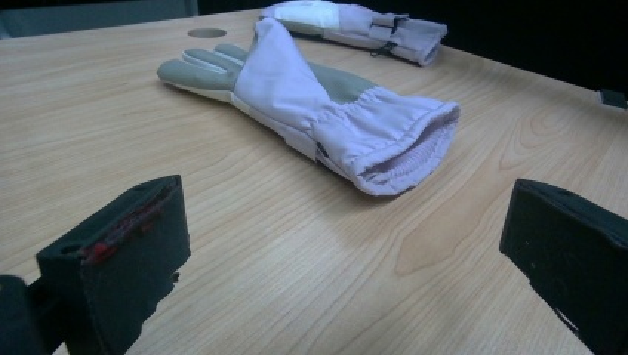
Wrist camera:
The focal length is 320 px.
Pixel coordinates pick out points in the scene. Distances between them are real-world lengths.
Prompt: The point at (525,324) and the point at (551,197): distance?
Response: about 8.9 cm

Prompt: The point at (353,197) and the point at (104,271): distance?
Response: about 14.5 cm

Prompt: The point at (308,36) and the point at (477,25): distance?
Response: about 24.0 cm

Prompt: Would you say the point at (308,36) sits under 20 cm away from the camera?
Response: no

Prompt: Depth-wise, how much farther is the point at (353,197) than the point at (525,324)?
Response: about 5.6 cm

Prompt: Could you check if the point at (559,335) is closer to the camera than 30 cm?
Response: yes

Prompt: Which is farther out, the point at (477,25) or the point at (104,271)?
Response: the point at (477,25)

